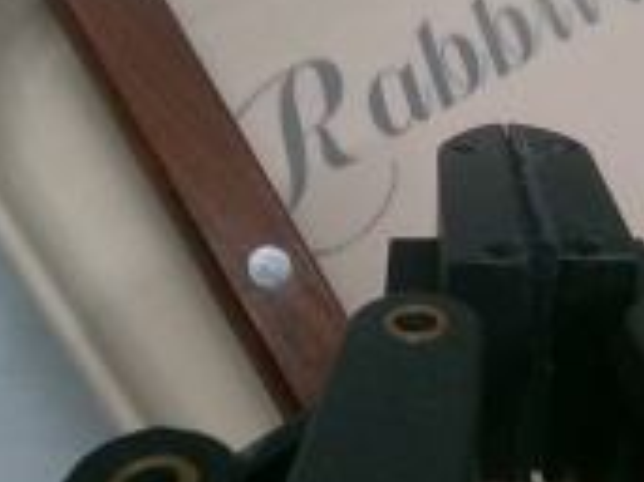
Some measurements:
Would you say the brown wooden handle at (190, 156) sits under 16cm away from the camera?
yes
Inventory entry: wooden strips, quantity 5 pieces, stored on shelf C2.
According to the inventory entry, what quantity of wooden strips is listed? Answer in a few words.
5 pieces
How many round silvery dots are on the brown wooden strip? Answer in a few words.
Just one
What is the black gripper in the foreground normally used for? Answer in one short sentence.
It is used to grasp and hold objects.
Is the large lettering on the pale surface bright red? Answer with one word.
No
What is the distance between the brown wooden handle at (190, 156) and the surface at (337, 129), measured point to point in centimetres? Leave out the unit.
2.8
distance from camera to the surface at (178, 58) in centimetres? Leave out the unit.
12.6
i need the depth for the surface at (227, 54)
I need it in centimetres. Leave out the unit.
14.0
